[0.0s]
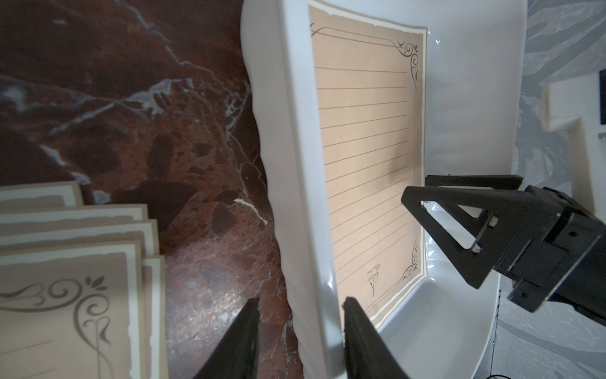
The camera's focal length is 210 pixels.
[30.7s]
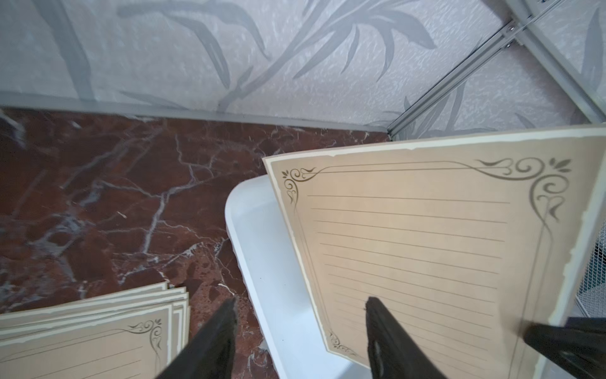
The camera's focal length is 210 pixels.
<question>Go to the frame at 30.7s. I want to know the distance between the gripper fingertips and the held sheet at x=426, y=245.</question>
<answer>About 9.5 centimeters from the held sheet at x=426, y=245.</answer>
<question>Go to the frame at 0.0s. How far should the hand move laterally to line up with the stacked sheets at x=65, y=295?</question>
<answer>That's 9.6 centimeters left.</answer>
